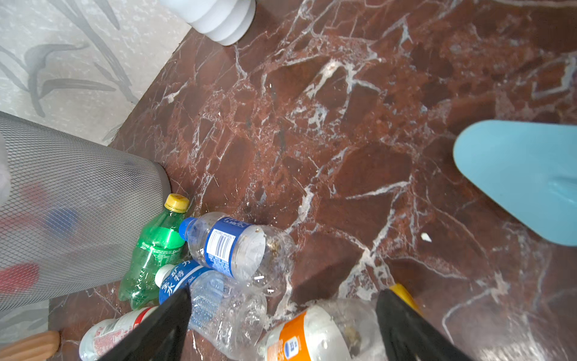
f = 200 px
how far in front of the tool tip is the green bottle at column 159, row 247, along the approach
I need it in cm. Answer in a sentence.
Projected onto the approach axis, the distance from the fingertips to the green bottle at column 159, row 247 comes to 15.4 centimeters.
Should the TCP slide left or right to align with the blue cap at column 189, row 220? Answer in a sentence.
The blue cap at column 189, row 220 lies to the gripper's left.
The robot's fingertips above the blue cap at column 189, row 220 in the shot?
No.
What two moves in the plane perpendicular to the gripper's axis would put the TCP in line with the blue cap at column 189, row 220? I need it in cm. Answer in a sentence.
In the gripper's frame, pointing the fingers straight at the blue cap at column 189, row 220 calls for a shift of 11.8 centimeters to the left and 7.5 centimeters down.
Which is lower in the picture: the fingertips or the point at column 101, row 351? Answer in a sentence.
The point at column 101, row 351 is lower in the picture.
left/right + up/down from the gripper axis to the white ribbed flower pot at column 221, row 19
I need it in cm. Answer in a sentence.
In the end effector's frame, pointing the fingers straight at the white ribbed flower pot at column 221, row 19 calls for a shift of 8.4 centimeters to the left and 15.3 centimeters up.
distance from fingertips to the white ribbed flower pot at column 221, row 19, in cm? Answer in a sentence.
The white ribbed flower pot at column 221, row 19 is located 35.3 centimeters from the end effector's fingertips.
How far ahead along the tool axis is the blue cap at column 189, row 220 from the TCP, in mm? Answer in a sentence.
In the gripper's forward direction, the gap from the tips to the blue cap at column 189, row 220 measures 158 millimeters.
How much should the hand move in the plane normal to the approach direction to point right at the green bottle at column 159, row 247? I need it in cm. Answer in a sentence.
The in-plane displacement from the gripper axis to the green bottle at column 159, row 247 amounts to 16.7 centimeters to the left and 11.5 centimeters down.
